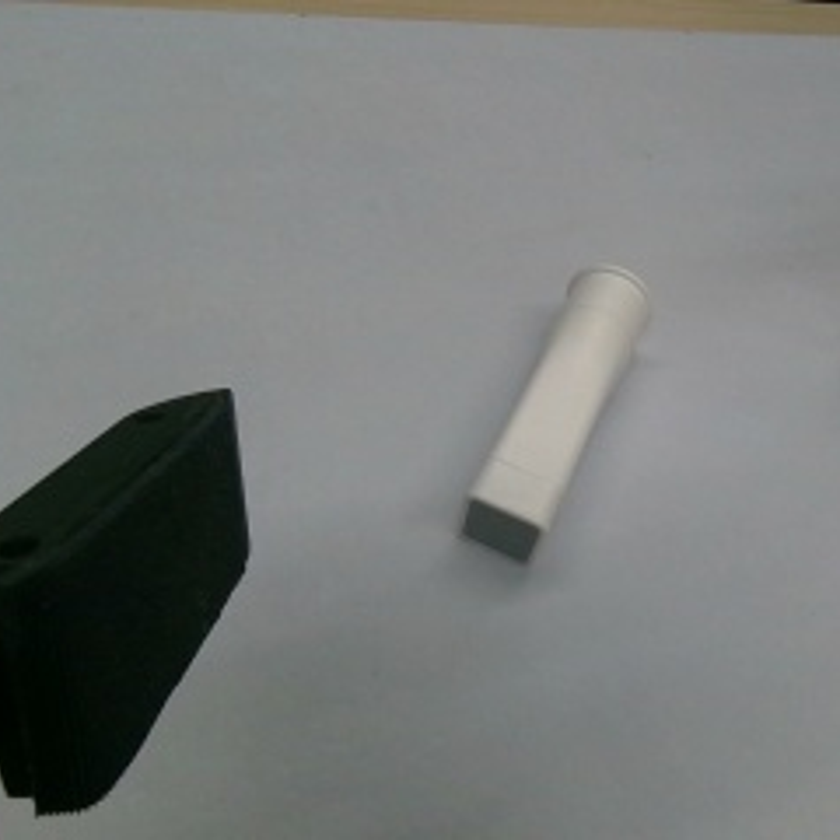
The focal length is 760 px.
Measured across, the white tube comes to 1.9 cm.
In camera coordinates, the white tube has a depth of 17.5 cm.
